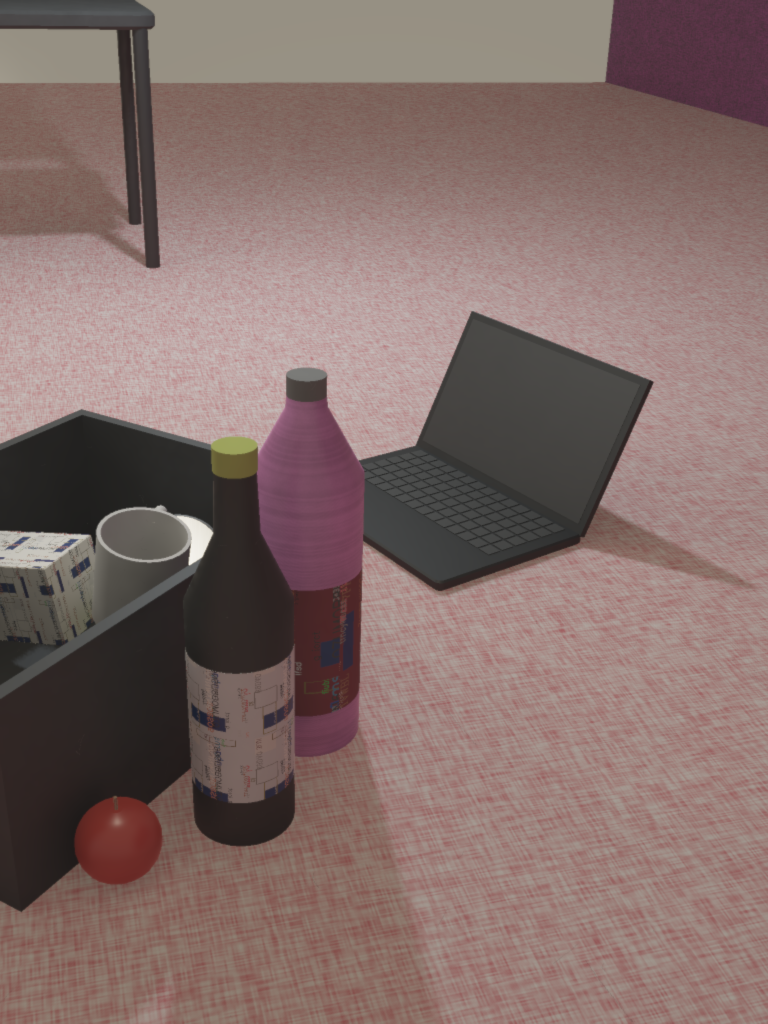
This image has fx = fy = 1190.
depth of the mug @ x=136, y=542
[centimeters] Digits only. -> 99.8
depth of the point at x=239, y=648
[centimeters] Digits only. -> 79.6
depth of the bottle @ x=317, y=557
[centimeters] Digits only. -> 88.7
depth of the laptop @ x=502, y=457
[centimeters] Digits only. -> 141.6
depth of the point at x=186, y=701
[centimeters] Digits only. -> 92.0
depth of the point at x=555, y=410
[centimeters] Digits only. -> 137.0
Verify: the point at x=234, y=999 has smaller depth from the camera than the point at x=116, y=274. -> yep
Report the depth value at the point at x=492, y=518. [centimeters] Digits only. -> 134.0
